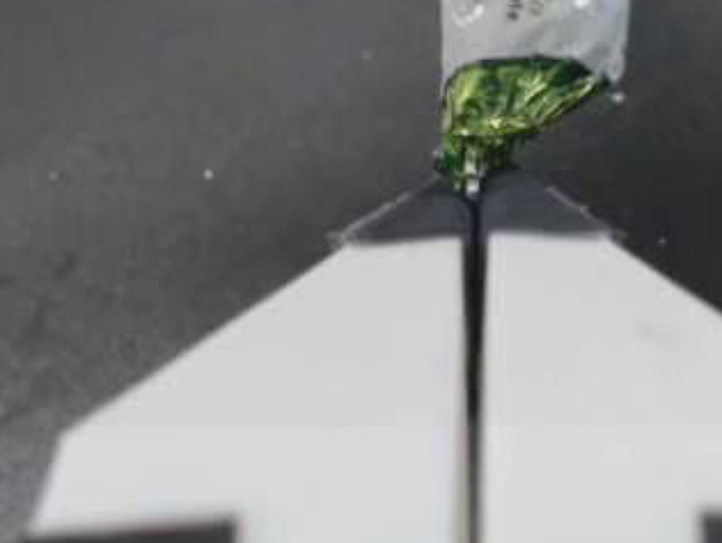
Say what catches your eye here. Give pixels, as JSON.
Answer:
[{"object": "green twist", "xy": [498, 106]}]

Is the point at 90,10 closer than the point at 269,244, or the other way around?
the point at 269,244

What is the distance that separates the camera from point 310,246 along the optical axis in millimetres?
447

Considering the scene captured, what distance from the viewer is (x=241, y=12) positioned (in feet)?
1.67

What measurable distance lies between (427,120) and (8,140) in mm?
150

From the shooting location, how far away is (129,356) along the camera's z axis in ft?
1.46

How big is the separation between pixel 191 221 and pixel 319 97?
0.192ft

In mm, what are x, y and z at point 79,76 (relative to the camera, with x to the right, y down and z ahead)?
(-98, -68, 516)

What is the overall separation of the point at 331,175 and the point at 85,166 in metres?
0.09

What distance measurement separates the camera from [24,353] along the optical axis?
0.46 m

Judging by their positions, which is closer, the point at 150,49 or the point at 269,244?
the point at 269,244

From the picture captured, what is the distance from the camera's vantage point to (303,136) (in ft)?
1.54

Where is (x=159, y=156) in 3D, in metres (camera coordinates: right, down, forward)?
(-0.066, -0.038, 0.484)

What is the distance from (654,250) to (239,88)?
15.7 centimetres

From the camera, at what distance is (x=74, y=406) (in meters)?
0.44

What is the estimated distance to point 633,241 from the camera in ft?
1.36

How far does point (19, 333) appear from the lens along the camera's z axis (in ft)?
1.52
